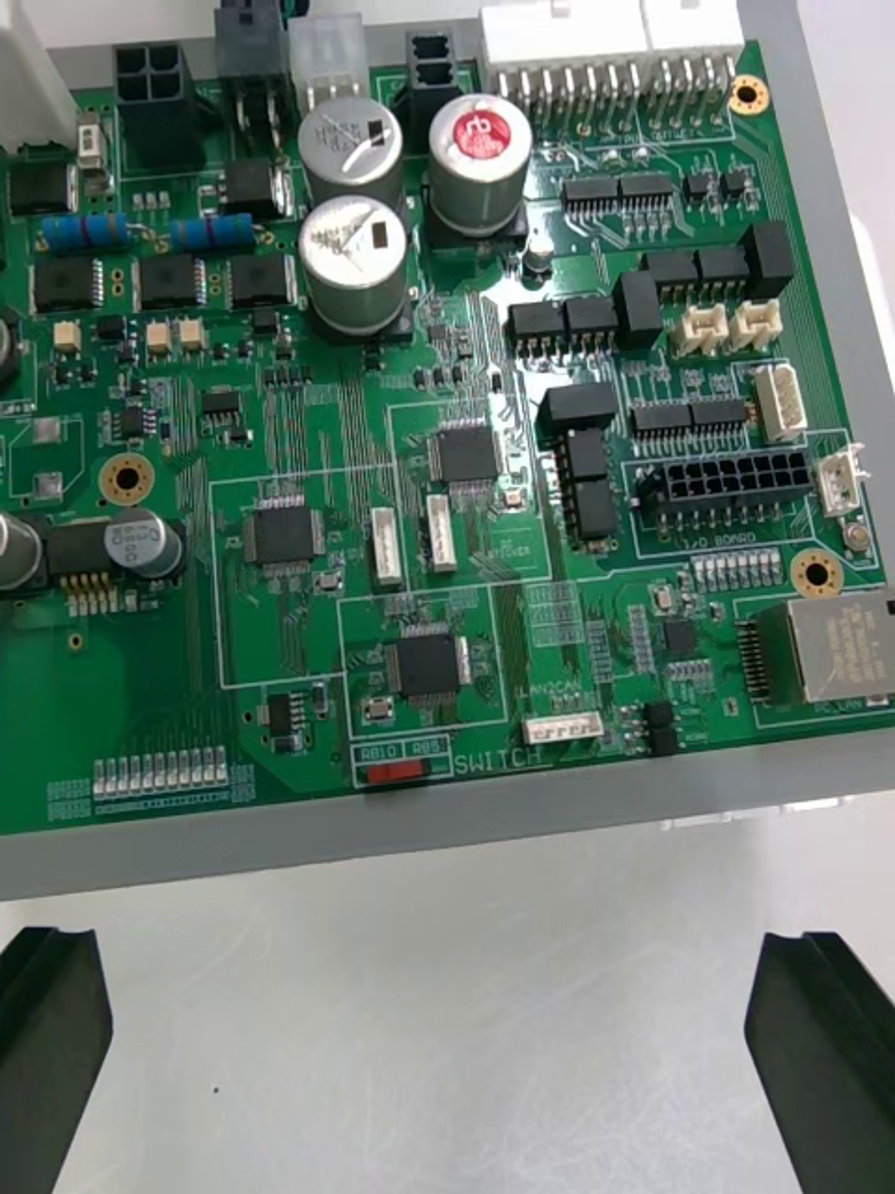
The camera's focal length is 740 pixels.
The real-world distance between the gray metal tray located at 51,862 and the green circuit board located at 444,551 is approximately 0.080 meters.
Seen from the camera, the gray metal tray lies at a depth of 0.115 meters.
